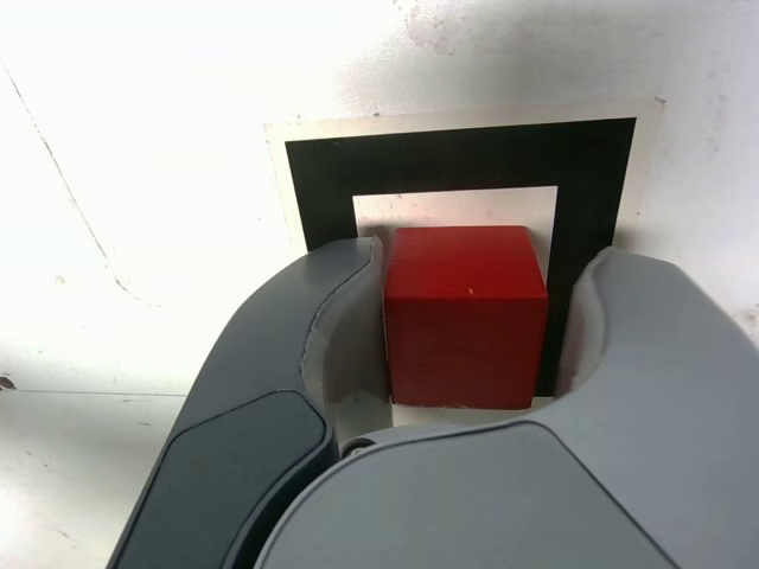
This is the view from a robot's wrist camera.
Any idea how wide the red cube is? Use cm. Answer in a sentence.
A gripper closing on the red cube needs an opening of about 4.0cm.

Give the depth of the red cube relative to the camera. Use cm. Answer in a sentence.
The camera's distance to the red cube comes out to 11.5cm.

